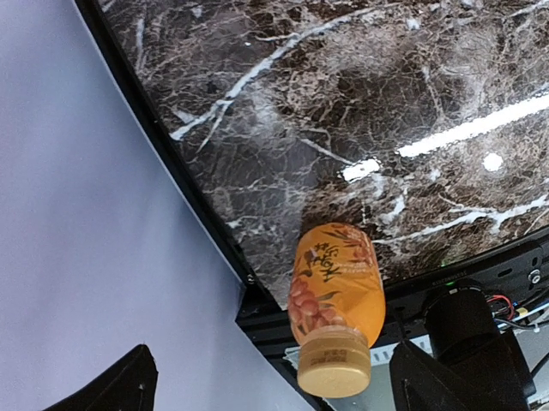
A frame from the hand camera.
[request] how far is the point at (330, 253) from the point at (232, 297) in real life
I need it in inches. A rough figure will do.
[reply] 6 in.
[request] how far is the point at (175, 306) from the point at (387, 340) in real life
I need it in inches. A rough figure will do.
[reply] 8 in.
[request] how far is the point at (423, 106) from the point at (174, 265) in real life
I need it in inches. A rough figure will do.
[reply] 9 in.
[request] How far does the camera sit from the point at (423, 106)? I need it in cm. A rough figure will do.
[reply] 17 cm.
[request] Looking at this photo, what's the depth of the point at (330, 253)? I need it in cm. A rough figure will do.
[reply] 18 cm.
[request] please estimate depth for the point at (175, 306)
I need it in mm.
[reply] 231 mm.
